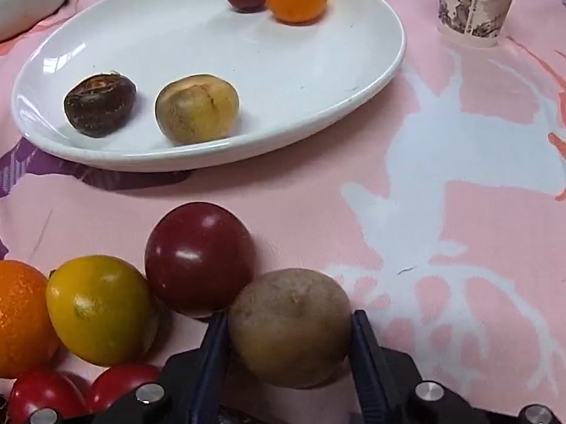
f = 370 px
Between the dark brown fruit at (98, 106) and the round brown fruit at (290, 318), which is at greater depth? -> The dark brown fruit is farther.
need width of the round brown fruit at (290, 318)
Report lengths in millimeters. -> It's about 37 mm across.
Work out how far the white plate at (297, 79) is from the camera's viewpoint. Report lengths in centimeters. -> 21.0 cm from the camera.
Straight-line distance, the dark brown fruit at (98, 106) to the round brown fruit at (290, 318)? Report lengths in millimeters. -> Straight line: 149 mm.
